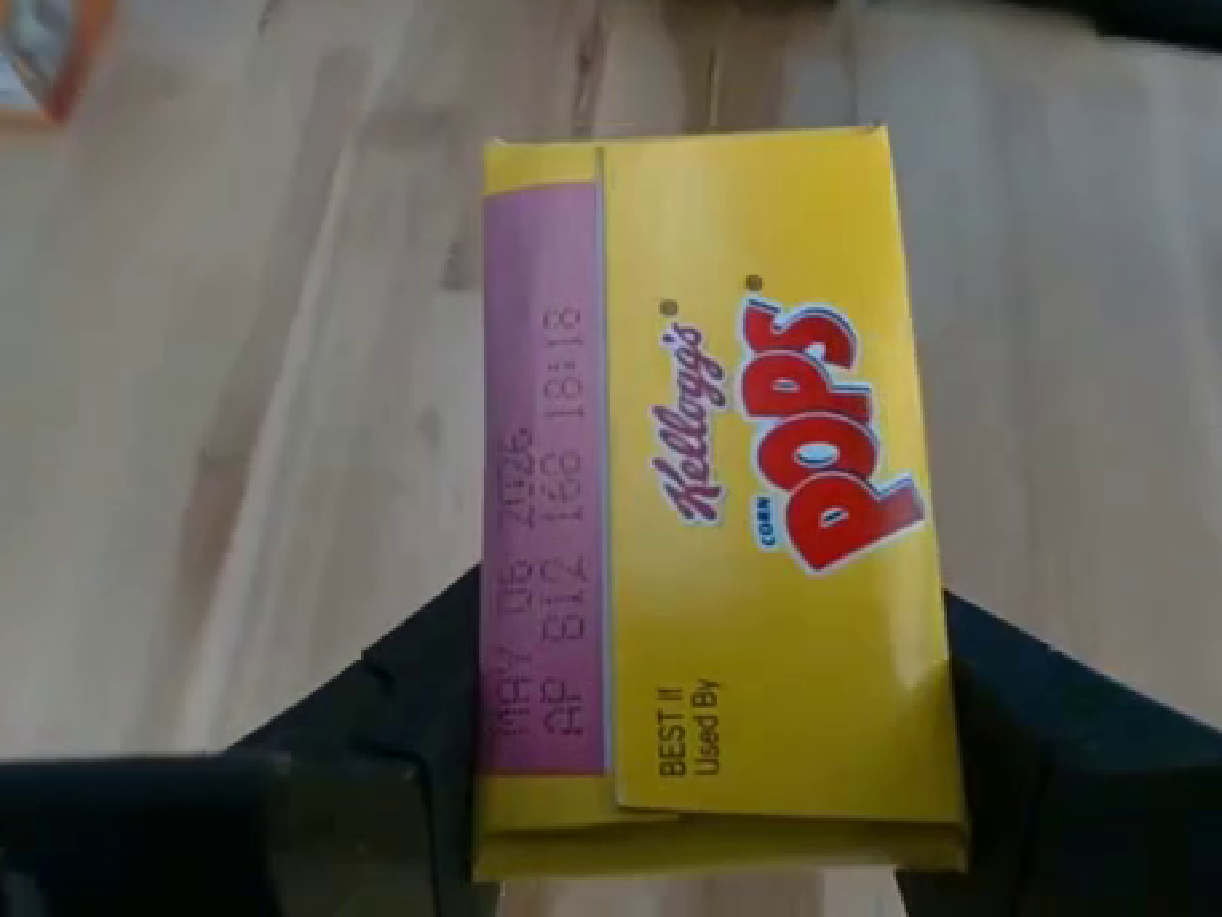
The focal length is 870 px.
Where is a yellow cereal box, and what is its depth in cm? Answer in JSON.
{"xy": [717, 693], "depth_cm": 7.0}
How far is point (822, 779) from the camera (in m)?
0.068
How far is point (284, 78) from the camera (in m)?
0.320
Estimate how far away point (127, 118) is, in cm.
30.6
